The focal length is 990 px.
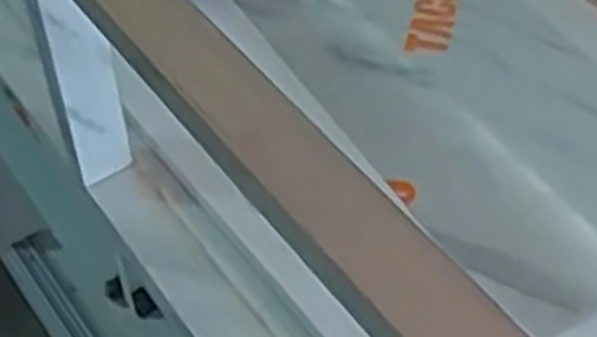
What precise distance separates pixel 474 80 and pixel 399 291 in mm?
541

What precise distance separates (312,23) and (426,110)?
164mm

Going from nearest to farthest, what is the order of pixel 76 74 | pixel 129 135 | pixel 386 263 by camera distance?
1. pixel 386 263
2. pixel 76 74
3. pixel 129 135

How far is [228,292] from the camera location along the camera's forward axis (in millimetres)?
834

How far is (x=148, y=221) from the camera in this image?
85.2 centimetres

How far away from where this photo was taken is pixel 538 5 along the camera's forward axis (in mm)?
1025

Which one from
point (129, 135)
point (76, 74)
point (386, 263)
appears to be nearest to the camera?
point (386, 263)

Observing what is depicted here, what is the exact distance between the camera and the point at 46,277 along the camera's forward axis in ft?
5.569

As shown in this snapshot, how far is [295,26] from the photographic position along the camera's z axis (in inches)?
40.70

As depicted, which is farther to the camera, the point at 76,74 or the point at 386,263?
the point at 76,74

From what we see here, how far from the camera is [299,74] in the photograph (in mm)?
1004

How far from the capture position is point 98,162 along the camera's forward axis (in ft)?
2.866

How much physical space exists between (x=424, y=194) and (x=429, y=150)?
44 millimetres

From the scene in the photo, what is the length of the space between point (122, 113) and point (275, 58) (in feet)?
0.727

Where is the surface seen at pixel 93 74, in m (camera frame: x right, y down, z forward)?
(-0.165, -0.076, 0.800)

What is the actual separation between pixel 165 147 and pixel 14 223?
912mm

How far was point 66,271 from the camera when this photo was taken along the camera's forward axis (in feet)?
5.545

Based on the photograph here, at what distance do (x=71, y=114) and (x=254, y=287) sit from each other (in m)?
0.210

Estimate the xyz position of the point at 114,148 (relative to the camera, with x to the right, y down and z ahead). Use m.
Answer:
(-0.161, -0.018, 0.870)

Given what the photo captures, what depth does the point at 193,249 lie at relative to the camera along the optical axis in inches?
33.31

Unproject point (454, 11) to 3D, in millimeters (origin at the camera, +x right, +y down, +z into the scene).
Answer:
(164, -164, 1021)

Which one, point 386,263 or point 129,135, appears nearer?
point 386,263

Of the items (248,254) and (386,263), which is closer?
(386,263)
